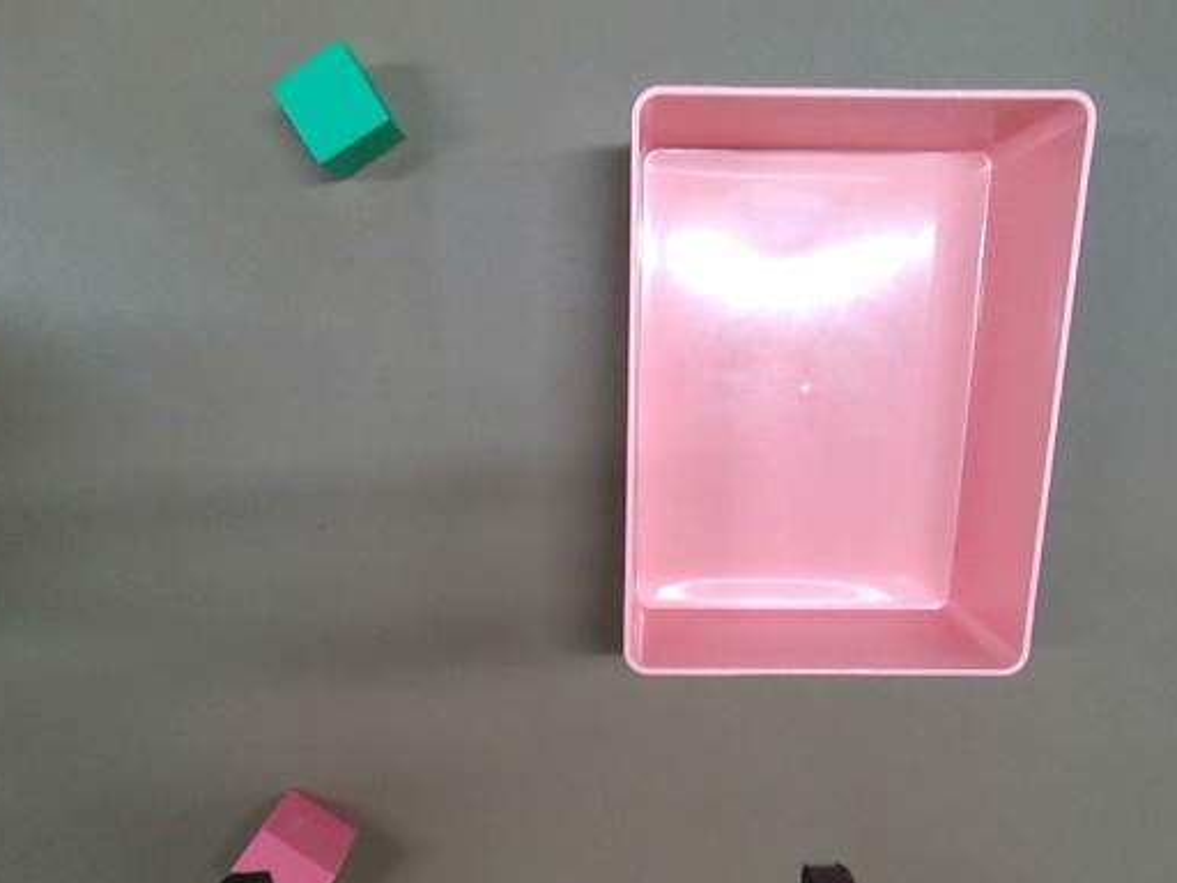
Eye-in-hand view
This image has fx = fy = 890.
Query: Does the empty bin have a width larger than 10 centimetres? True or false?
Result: true
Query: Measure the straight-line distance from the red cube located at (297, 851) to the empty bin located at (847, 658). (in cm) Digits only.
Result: 38.9
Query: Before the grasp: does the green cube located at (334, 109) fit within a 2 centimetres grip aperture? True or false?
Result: false
